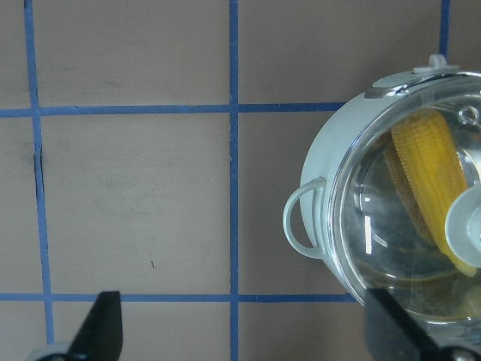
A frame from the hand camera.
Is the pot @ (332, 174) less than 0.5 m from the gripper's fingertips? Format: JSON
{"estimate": true}
